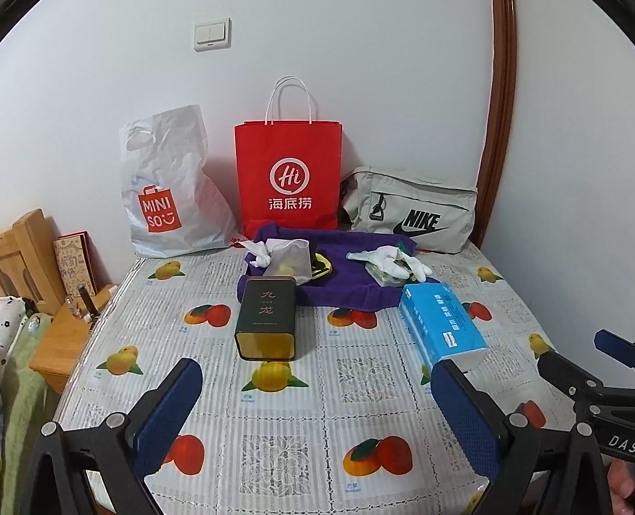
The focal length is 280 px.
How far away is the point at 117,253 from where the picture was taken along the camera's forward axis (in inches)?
28.51

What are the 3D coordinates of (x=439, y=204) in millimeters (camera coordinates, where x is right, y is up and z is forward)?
(298, 136, 623)

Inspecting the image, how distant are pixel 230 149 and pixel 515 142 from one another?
0.807 m

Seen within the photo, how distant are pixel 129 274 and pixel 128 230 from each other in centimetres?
26.3

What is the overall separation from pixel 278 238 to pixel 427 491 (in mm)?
557

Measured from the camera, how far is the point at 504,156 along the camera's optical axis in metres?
0.671

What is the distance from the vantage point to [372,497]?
209mm

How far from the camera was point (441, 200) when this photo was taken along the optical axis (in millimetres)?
625

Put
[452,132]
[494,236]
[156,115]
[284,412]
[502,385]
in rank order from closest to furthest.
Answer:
[284,412] < [502,385] < [156,115] < [452,132] < [494,236]

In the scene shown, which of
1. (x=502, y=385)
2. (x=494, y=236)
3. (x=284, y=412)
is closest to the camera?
(x=284, y=412)

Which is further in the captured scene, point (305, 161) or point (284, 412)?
point (305, 161)

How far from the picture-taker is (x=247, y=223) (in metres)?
0.641

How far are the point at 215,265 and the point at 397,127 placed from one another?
0.578 meters

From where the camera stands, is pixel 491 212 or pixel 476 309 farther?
pixel 491 212

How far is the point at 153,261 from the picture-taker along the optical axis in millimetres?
565

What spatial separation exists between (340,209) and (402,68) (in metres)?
0.433

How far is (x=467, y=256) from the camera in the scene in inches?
25.94

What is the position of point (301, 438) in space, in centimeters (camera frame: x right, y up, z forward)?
(-1.9, -21.1, 27.3)

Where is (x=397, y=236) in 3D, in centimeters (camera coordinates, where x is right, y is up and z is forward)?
(18.7, 5.1, 62.9)

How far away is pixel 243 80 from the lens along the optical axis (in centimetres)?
55.4

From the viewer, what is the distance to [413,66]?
57.7 centimetres

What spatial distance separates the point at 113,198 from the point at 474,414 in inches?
35.18

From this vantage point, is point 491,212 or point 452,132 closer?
point 452,132
